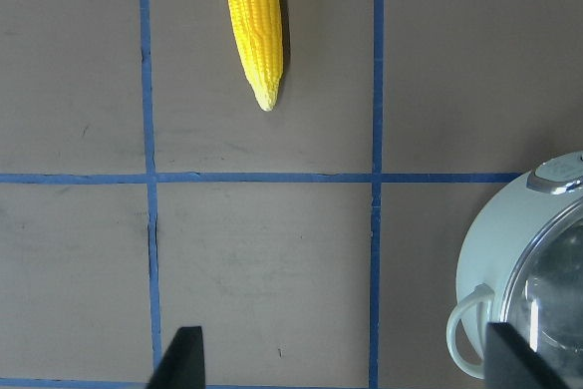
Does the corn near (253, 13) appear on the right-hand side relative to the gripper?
No.
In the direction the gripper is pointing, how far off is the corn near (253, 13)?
29.1 centimetres.
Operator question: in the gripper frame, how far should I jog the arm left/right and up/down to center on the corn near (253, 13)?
6.0 centimetres left, then 17.4 centimetres up.
